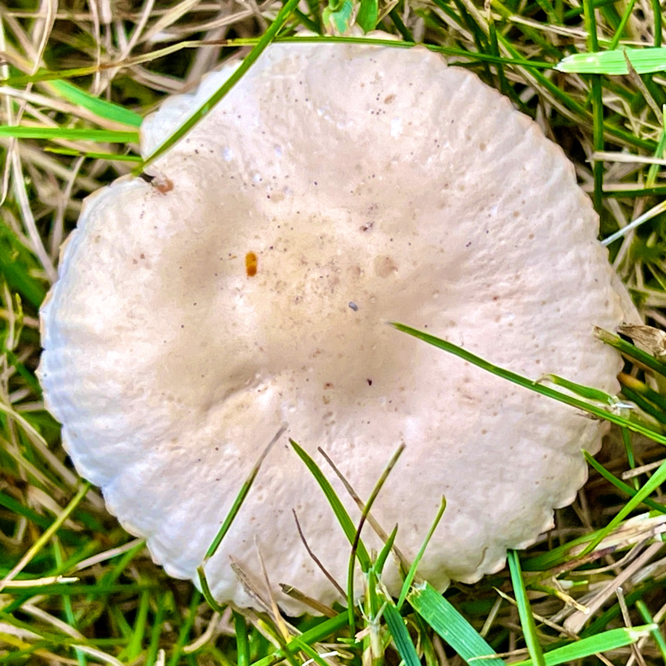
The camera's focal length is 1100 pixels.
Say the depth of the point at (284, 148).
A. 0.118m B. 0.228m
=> A. 0.118m
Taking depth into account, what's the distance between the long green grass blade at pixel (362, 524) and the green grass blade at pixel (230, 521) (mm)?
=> 14mm
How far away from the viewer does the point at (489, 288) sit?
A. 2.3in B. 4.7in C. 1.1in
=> B. 4.7in
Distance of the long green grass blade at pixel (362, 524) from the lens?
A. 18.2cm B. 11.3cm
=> B. 11.3cm
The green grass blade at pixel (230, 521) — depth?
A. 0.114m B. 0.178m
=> A. 0.114m
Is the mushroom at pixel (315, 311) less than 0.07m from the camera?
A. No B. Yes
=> A. No
